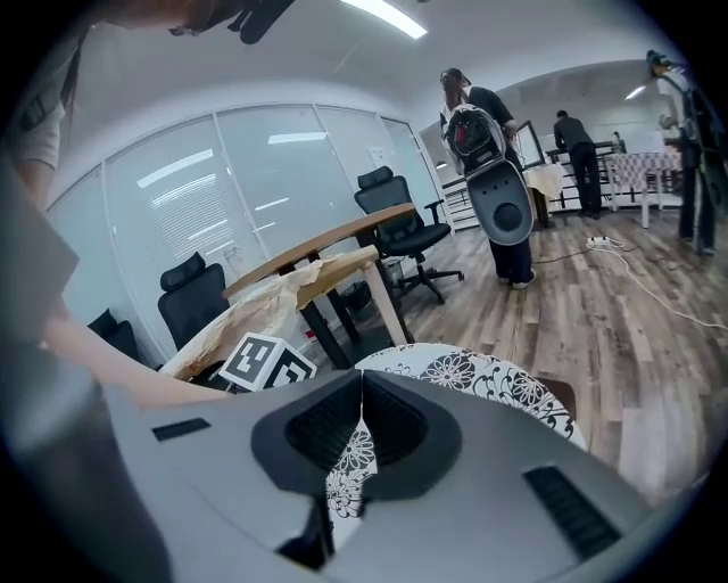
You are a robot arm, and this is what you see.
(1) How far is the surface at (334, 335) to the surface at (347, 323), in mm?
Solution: 353 mm
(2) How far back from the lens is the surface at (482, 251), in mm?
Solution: 1766 mm
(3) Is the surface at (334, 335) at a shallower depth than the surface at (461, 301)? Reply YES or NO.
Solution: NO
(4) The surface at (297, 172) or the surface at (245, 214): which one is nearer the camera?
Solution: The surface at (245, 214)
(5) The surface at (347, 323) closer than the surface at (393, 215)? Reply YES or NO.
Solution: NO
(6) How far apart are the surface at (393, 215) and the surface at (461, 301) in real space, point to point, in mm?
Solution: 969 mm
